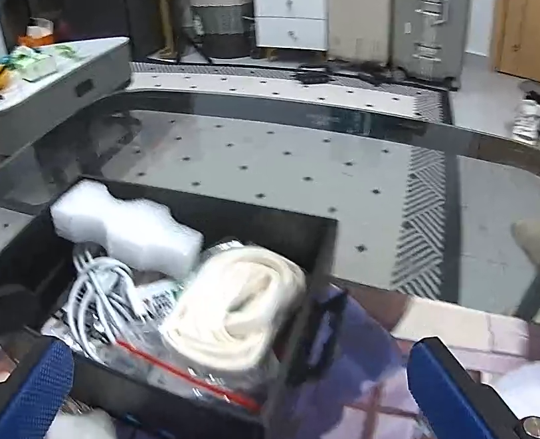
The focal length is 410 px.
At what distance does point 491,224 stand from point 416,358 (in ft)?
0.980

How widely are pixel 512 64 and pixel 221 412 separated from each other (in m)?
2.452

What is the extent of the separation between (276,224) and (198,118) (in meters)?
0.367

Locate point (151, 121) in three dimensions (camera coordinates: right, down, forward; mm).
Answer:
(-168, -141, 555)

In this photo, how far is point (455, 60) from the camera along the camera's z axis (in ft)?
5.255

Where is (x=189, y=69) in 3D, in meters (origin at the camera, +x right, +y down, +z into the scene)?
(-0.406, -0.776, 1.981)

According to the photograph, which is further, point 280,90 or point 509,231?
point 280,90

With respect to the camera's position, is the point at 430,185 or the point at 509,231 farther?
the point at 430,185

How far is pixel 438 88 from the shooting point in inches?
67.59

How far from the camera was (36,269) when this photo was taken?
22.6 centimetres

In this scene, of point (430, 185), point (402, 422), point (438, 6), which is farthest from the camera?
point (438, 6)

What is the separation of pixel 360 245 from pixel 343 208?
0.057 metres

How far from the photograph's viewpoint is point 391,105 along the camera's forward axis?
61.33 inches

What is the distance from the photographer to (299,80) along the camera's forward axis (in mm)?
1774

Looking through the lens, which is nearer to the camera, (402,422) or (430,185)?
(402,422)

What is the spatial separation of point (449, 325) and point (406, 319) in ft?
0.099

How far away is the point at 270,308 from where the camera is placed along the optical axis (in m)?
0.192

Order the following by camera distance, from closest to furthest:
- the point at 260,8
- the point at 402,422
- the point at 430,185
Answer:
1. the point at 402,422
2. the point at 430,185
3. the point at 260,8

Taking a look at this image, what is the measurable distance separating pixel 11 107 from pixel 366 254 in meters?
0.969

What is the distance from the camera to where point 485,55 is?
1963mm

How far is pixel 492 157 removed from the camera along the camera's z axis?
17.74 inches

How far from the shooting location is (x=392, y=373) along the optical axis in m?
0.221

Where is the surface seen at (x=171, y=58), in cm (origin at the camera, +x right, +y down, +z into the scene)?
(-55.1, -92.3, 216.5)
